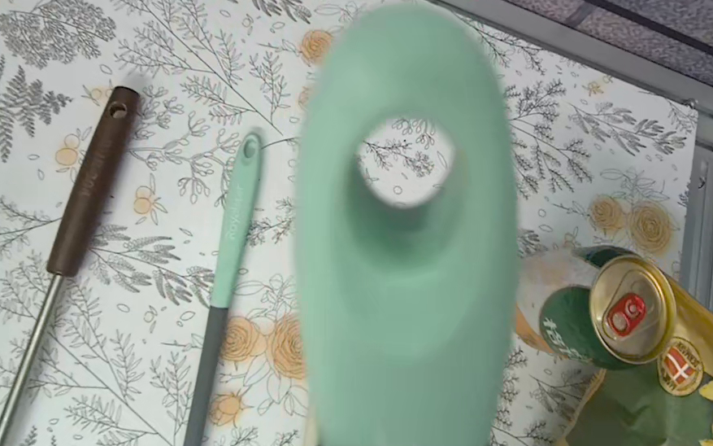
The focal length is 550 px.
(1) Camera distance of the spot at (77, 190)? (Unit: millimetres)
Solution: 363 mm
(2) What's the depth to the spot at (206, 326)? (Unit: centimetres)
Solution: 37.7 cm
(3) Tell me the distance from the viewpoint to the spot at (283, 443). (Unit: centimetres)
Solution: 38.8 cm
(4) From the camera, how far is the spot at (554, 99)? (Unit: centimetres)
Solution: 44.3 cm
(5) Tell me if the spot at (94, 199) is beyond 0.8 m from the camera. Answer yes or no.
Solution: no
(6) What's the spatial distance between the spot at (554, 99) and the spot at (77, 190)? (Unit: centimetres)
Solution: 36.3 cm
